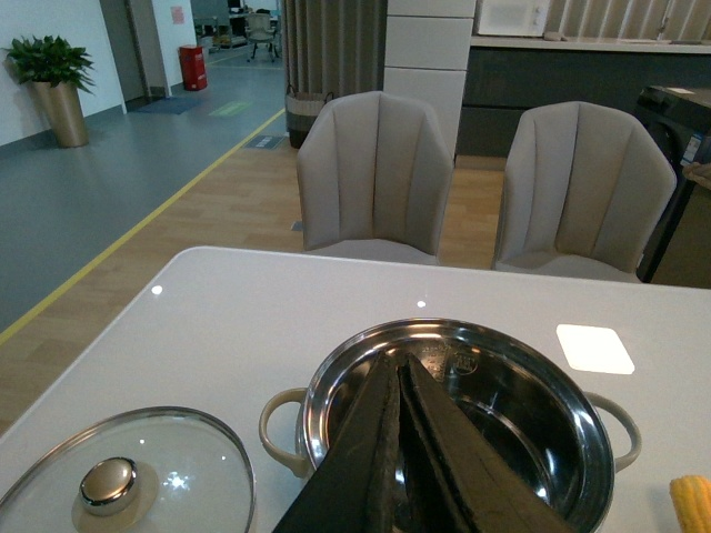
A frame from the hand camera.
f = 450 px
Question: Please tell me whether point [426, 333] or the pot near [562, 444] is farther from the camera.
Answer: Point [426, 333].

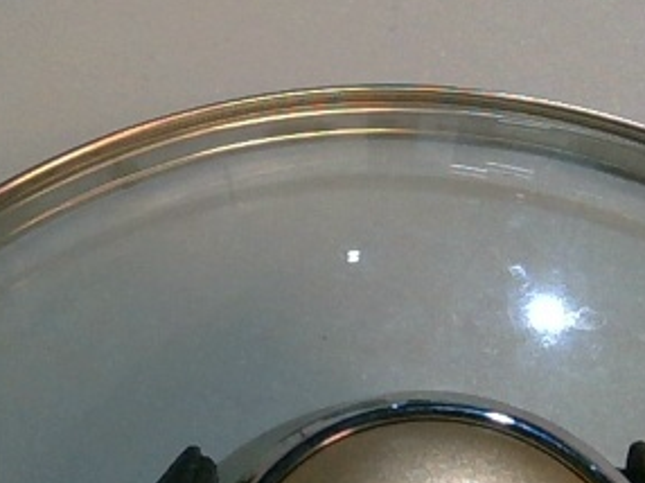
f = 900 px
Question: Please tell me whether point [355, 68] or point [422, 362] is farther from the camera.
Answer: Point [355, 68].

